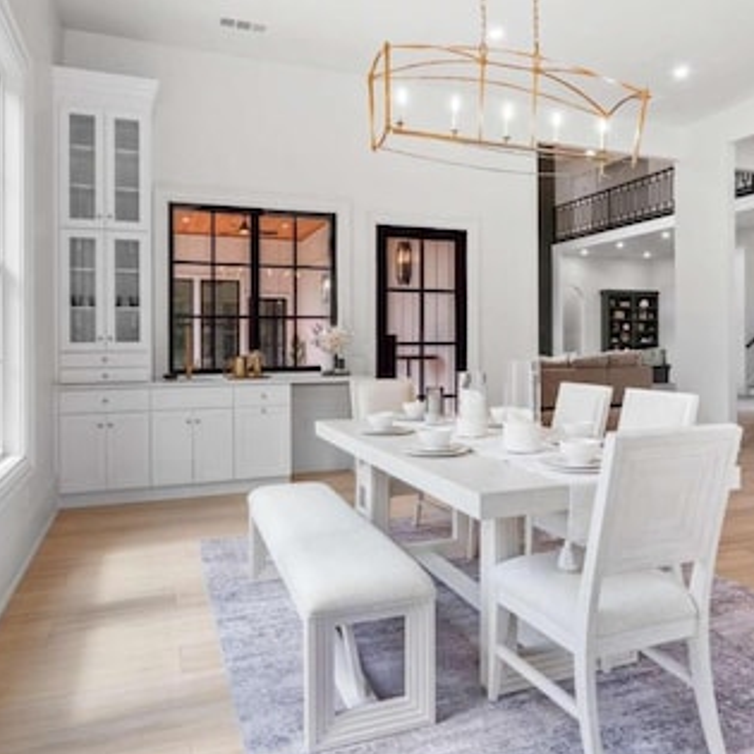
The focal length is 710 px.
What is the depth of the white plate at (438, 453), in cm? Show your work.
Edge pixels: (407, 453), (471, 450)
Real size ≈ 23.7 cm
Size in pixels = √((471 - 407)² + (453 - 450)²) = 64 px
Distance = focal length · real size / size in pixels = 710 · 23.7 / 64 = 262.9 cm
